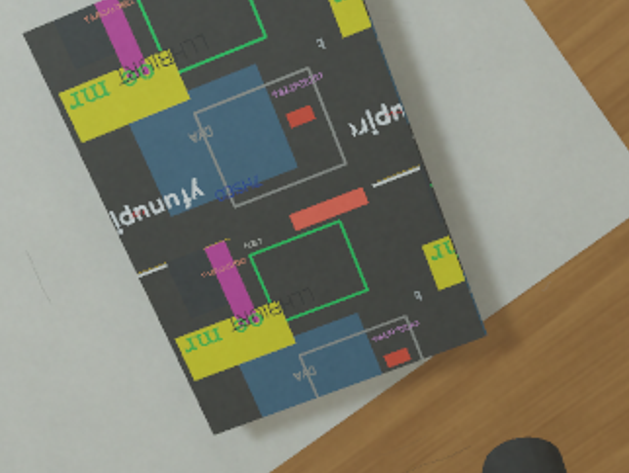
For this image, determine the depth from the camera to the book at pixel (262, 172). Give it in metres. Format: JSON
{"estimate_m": 0.391}
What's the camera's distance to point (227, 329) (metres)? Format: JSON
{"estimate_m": 0.413}
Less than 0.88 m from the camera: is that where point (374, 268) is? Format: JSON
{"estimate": true}
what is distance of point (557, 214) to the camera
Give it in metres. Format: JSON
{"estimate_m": 0.417}
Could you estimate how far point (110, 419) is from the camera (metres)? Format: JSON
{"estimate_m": 0.447}
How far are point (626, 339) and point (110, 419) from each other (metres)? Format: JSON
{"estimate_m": 0.269}
